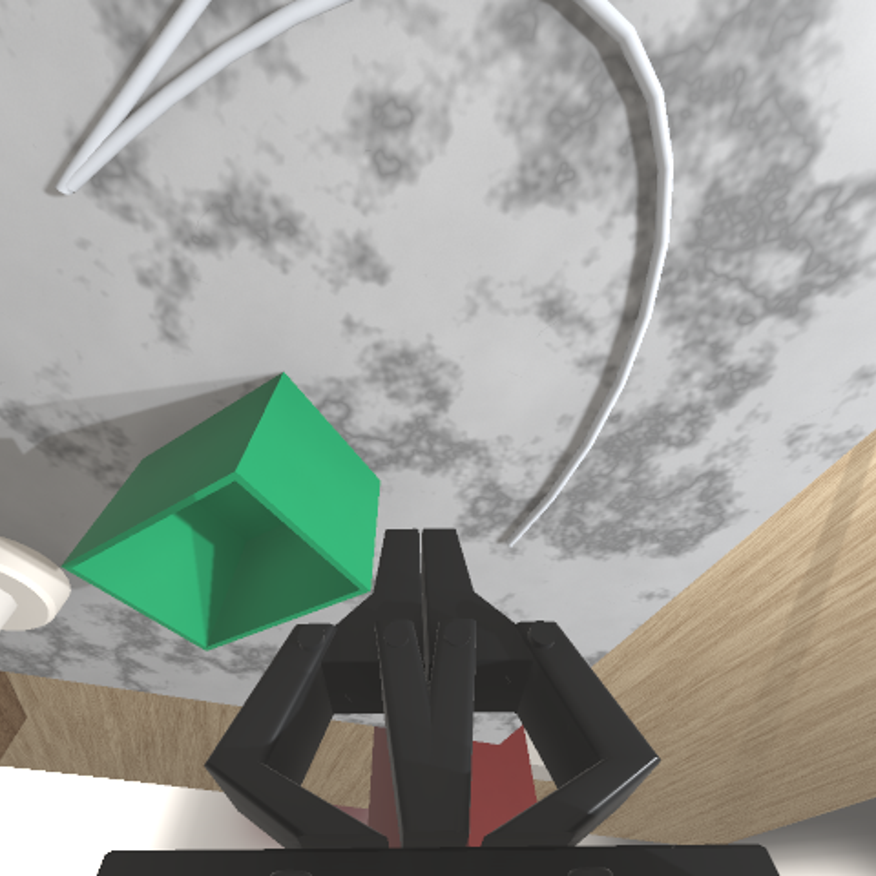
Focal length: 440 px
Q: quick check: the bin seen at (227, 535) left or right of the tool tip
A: left
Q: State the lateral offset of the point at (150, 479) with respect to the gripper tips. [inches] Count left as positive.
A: +4.9
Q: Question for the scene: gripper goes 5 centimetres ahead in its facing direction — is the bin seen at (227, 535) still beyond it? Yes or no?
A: Yes
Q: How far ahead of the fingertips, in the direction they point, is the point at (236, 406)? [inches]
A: 4.6
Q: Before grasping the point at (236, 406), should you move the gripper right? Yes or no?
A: No
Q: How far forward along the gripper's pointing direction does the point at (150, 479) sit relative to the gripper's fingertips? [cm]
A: 9.0
